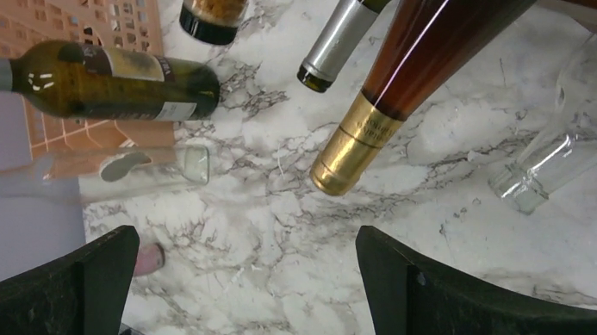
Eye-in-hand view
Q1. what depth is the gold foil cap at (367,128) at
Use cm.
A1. ~19.8 centimeters

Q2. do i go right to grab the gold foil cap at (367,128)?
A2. yes

